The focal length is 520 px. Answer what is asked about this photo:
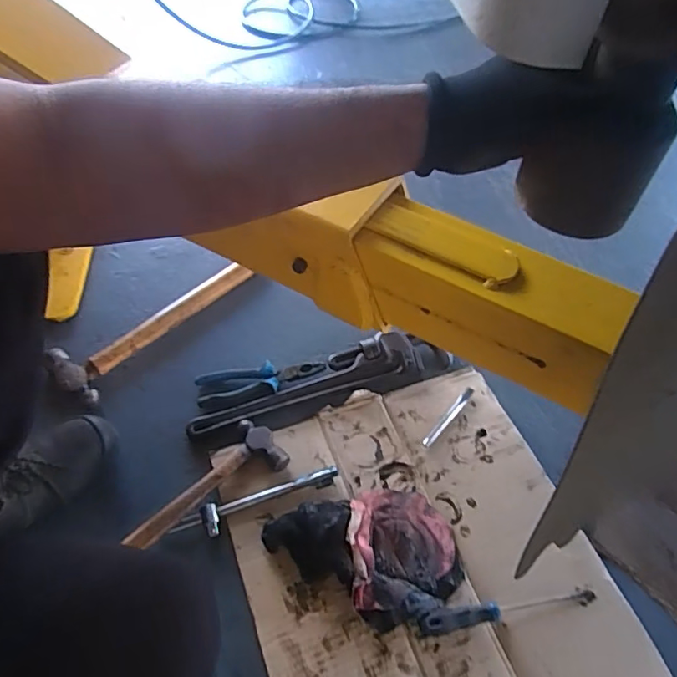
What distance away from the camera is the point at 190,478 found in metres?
0.731

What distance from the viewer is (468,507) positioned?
71.7cm

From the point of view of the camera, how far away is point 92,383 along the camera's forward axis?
31.71 inches

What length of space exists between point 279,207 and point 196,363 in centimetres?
52.7

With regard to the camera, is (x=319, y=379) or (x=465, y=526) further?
(x=319, y=379)

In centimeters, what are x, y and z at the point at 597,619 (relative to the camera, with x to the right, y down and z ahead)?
(31.5, 34.2, 63.1)

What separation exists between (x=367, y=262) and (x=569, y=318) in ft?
0.535

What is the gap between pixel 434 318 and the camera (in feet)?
1.422

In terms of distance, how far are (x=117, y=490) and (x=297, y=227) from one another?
19.07 inches

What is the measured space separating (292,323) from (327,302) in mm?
428

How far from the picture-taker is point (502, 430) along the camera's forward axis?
0.783 metres

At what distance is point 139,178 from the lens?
321 mm

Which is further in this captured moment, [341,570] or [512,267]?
[341,570]

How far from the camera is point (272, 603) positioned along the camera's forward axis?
0.644m

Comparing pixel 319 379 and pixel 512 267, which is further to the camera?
pixel 319 379

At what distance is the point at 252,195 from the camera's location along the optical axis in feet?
1.123

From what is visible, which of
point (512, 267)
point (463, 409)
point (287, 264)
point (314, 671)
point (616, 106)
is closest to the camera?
point (616, 106)

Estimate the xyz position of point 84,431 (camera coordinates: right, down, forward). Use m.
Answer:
(-0.349, 0.128, 0.713)

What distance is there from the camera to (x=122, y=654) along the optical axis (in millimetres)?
402

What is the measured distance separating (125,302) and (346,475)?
1.631ft

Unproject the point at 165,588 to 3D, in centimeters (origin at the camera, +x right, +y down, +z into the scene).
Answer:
(-14.5, 20.9, 43.3)

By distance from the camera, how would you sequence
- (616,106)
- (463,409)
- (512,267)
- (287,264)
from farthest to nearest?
(463,409) > (287,264) > (512,267) > (616,106)

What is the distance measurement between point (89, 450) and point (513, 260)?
59.1 cm
